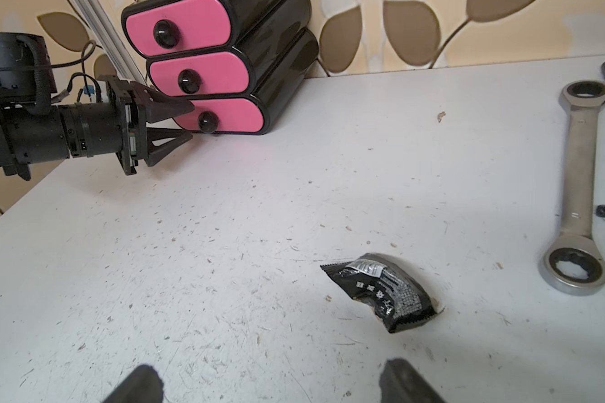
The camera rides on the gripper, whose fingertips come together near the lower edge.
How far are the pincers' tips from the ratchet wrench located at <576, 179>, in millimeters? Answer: 307
